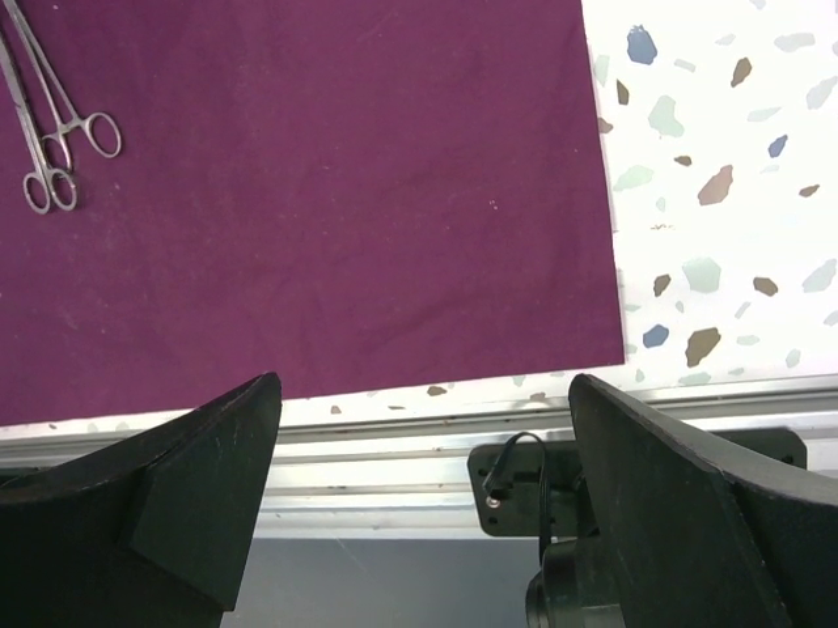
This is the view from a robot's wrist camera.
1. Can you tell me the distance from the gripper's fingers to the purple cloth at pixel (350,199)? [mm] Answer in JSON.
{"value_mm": 192}
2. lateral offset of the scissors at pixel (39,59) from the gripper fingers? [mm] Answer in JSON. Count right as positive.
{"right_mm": -250}
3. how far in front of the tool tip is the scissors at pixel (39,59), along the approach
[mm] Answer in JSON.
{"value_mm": 257}
